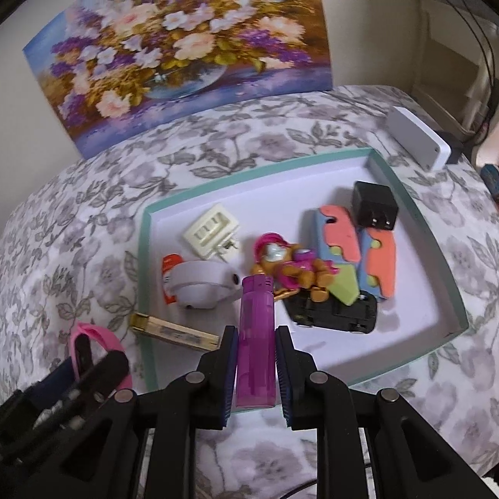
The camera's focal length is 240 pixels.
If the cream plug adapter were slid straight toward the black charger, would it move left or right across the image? right
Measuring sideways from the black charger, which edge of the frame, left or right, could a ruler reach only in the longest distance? left
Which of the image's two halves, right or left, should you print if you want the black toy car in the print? right
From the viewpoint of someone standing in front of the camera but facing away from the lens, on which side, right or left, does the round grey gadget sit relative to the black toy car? left
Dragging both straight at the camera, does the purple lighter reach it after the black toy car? no
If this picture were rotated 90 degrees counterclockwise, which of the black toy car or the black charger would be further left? the black charger
